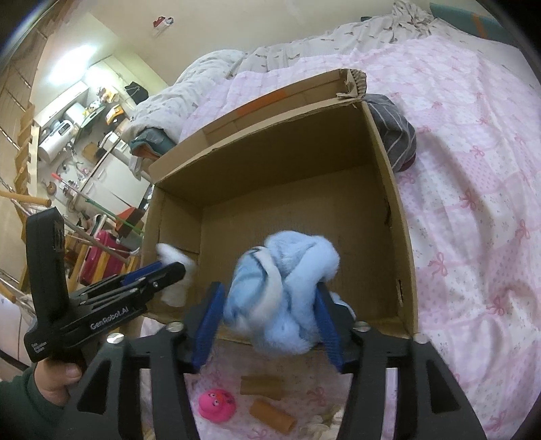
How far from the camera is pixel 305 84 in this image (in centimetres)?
27.0

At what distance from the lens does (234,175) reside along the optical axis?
0.824 feet

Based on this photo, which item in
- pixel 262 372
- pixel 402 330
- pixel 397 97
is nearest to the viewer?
pixel 402 330

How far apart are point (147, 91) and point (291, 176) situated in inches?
136.85

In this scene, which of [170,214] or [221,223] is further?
[221,223]

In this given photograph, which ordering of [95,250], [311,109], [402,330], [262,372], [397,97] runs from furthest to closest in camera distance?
1. [95,250]
2. [397,97]
3. [262,372]
4. [311,109]
5. [402,330]

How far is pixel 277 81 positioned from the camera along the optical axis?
0.603 metres

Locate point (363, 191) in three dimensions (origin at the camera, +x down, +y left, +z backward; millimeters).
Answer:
(-50, -108, -217)

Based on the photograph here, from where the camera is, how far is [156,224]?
255 mm

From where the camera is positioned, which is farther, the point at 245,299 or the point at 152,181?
the point at 152,181

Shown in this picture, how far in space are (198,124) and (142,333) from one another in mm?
576

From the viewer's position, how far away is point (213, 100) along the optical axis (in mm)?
609

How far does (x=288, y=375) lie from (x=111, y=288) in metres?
0.207

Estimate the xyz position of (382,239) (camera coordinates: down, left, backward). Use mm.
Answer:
(5, -118, -192)

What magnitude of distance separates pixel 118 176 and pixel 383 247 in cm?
283.9

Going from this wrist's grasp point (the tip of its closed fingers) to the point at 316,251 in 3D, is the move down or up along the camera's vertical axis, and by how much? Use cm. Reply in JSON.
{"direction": "up", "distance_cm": 2.7}

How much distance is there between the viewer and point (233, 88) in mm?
620

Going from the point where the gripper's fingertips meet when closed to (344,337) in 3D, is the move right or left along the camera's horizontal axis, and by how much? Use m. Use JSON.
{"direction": "right", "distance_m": 0.029}

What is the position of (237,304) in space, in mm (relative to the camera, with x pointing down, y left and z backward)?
(39, 18, -113)

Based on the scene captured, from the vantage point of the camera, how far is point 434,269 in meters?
0.154

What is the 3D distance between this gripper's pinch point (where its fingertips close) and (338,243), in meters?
0.118

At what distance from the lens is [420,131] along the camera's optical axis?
21.6cm

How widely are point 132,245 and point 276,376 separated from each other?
1840 mm

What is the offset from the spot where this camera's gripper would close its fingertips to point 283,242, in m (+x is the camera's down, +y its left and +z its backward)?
(-0.032, -0.008, -0.008)

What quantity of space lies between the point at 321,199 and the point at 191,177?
0.548 ft

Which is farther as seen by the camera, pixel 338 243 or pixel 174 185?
pixel 174 185

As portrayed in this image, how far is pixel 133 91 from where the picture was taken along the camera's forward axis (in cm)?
203.6
